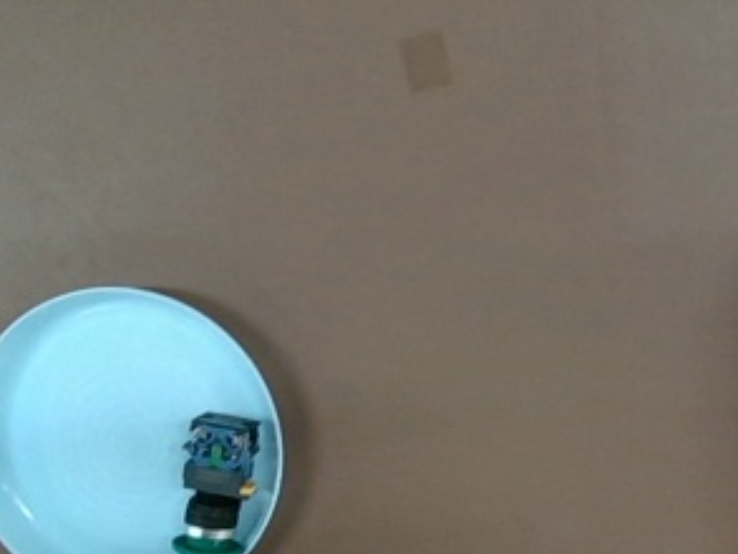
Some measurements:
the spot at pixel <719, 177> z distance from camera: 51.6 cm
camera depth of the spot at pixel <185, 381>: 57.2 cm
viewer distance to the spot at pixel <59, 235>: 58.2 cm
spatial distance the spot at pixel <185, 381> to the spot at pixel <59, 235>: 10.9 cm
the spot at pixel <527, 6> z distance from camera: 52.9 cm
